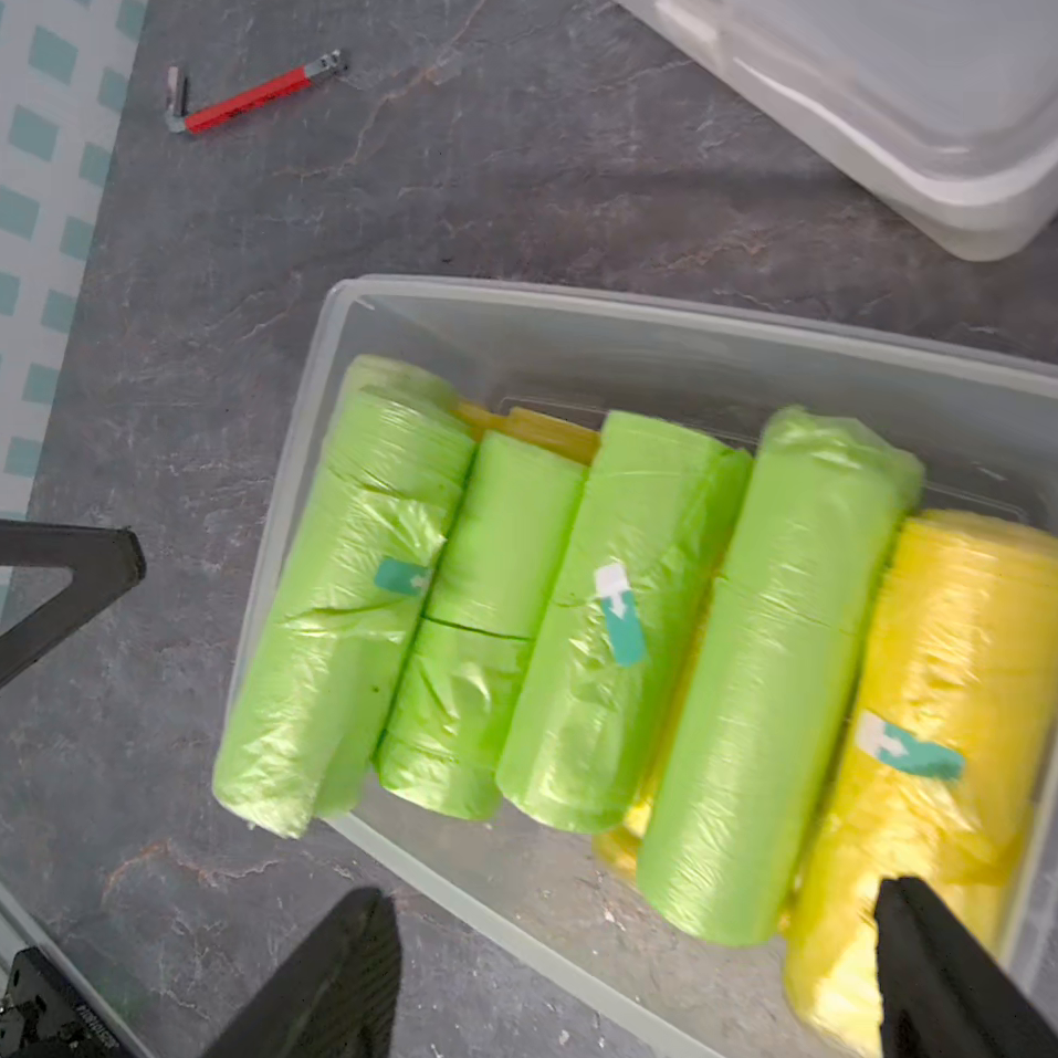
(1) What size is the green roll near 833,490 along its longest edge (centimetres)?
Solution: Approximately 14.3cm
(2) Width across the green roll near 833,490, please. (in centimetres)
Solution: Approximately 4.4cm
